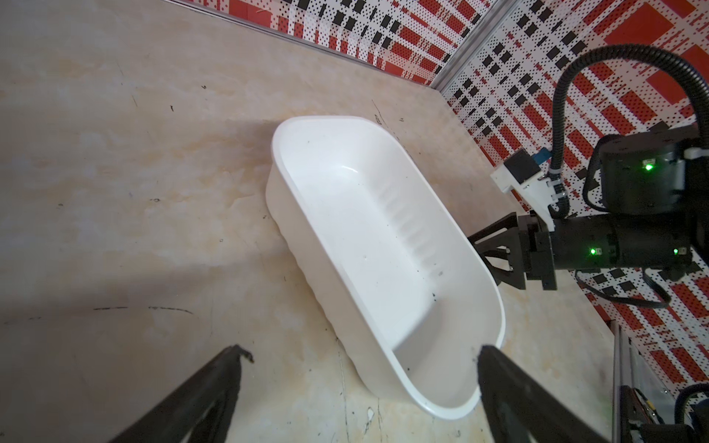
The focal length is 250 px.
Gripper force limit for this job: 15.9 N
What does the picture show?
An empty white plastic tub sits on a beige tabletop, with a black robot arm and gripper at its right side.
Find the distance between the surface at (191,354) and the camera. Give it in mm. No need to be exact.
155 mm
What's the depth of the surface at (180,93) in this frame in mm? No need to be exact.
256 mm
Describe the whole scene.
An empty white tub with rounded corners rests on a worn beige surface with dark scratches. A black robot arm with green lights reaches in from the right, its gripper at the tub's edge, and two dark, blurry fingers show at the bottom. Red, black and white patterned material lies behind the table's edge.
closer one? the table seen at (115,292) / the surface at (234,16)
the table seen at (115,292)
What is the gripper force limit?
15.9 N
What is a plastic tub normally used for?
It is used to hold or carry things.
